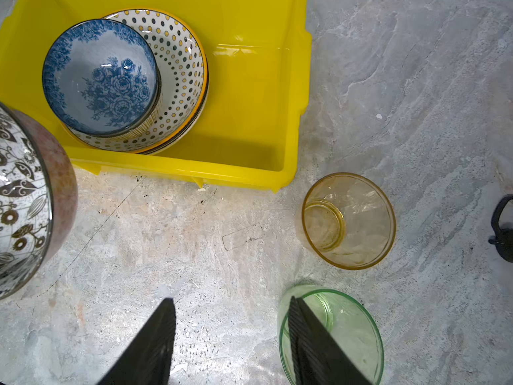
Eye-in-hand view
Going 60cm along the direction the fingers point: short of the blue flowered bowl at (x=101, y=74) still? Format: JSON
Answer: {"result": false}
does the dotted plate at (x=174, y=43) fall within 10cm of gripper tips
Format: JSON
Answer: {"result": false}
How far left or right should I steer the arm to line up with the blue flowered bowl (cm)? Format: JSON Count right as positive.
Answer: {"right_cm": -15.3}
